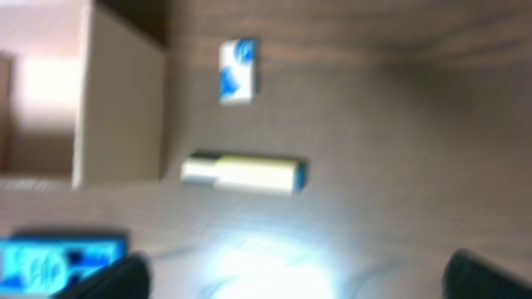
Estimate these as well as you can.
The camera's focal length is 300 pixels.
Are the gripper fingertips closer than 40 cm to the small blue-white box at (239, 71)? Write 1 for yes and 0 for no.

1

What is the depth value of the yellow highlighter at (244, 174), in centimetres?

28.3

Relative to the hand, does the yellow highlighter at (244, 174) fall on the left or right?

left

